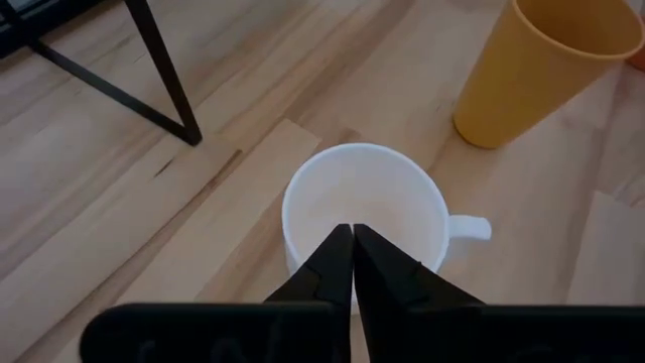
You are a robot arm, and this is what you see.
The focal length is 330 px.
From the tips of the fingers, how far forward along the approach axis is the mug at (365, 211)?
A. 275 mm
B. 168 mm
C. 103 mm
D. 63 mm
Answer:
C
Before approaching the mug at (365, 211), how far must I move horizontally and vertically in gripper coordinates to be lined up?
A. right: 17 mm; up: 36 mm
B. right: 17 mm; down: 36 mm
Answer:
B
